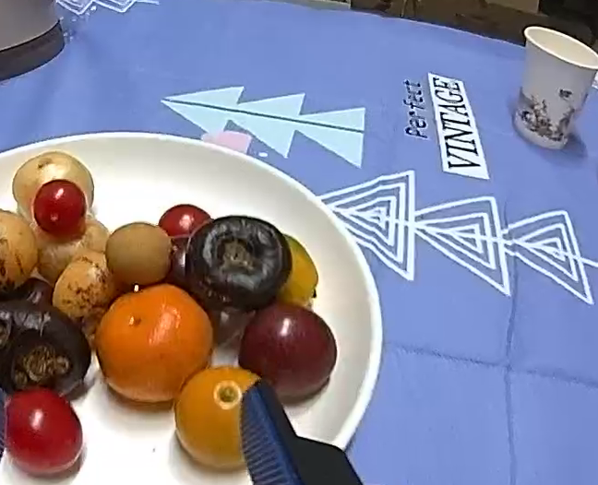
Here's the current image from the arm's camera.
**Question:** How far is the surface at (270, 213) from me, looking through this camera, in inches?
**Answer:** Approximately 12.1 in.

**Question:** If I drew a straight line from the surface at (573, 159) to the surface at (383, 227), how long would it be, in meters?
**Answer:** Approximately 0.220 m.

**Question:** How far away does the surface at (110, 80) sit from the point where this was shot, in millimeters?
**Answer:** Approximately 462 mm.

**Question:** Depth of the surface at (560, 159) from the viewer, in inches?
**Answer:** Approximately 17.3 in.

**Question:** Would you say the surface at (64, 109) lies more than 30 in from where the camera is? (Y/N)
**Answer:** N.

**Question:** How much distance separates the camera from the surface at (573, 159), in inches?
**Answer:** Approximately 17.4 in.

